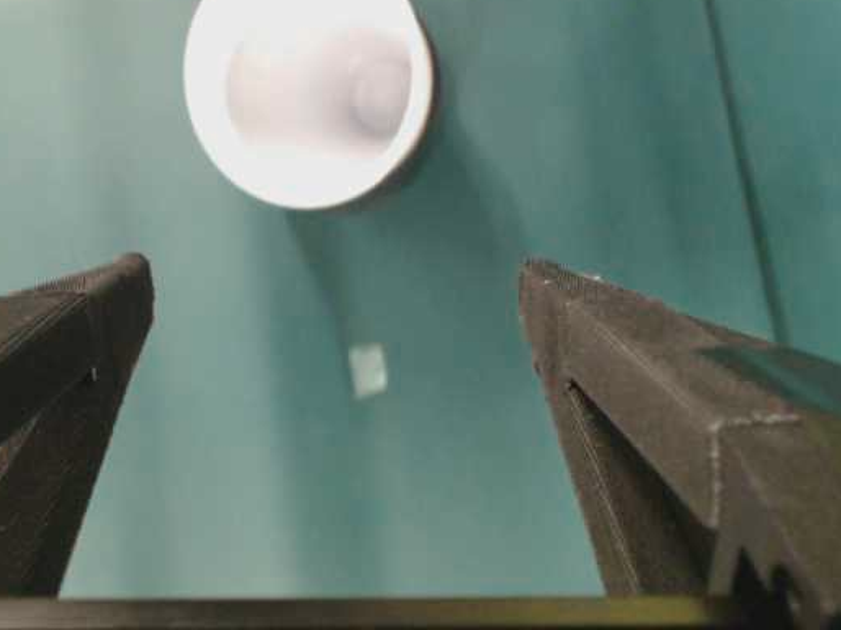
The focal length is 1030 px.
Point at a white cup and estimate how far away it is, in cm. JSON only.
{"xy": [306, 48], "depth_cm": 35.4}
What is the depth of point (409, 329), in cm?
38.7
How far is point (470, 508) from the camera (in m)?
0.380
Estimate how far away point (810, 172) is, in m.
0.384
